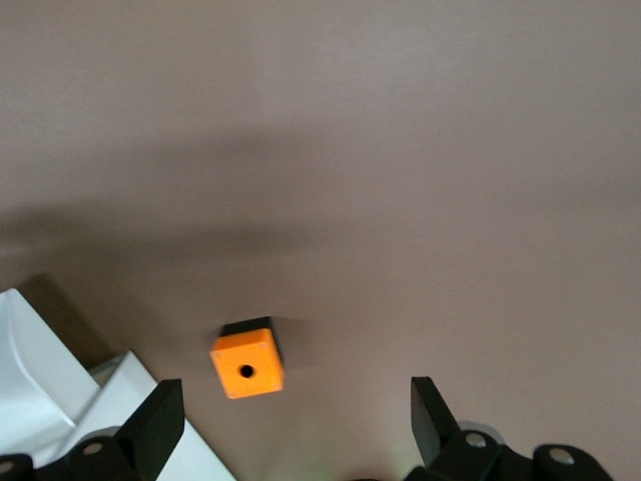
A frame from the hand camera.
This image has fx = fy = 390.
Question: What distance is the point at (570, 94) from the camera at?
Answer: Depth: 17.5 inches.

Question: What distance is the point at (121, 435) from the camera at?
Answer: Depth: 4.5 inches.

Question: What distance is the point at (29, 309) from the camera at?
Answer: Depth: 17.6 inches.

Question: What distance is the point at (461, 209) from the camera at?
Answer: Depth: 19.5 inches.

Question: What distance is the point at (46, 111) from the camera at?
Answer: Depth: 17.5 inches.

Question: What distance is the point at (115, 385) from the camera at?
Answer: Depth: 19.7 inches.

